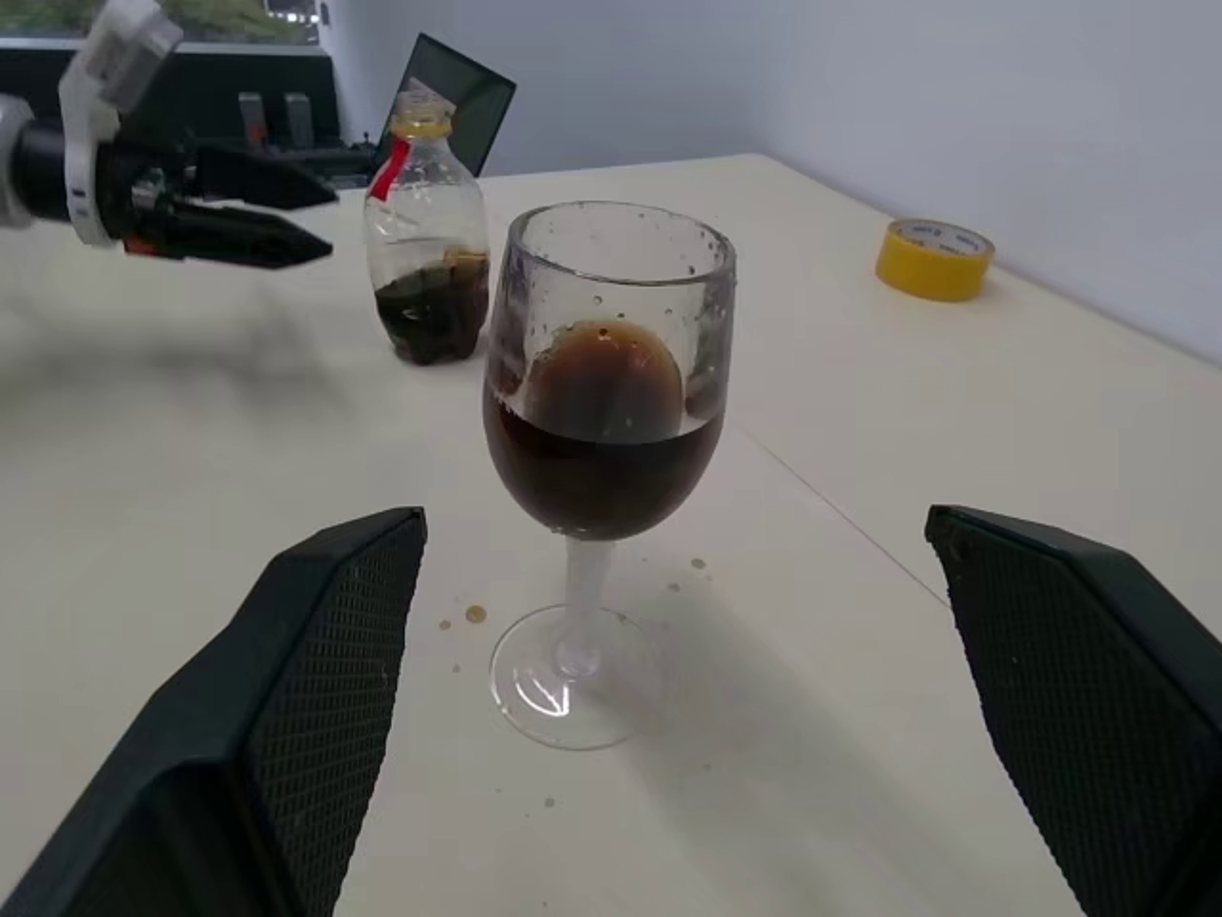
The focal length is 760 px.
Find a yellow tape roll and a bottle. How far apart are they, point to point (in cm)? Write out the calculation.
Yellow tape roll: pixel (930, 258), depth ≈ 60.0 cm
Bottle: pixel (426, 228), depth ≈ 40.4 cm
Gap in the image plane ≈ 35.7 cm
Depth gap = 60.0 − 40.4 = 19.6 cm
Distance = √(gap in the image plane² + depth gap²) = √(35.7² + 19.6²) = 40.7 cm
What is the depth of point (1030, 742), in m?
0.080
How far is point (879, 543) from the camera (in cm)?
36.6
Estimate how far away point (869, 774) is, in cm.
26.7
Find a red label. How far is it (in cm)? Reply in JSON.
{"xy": [401, 148], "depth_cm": 39.9}
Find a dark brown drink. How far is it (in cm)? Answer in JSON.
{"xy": [596, 459], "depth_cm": 20.4}
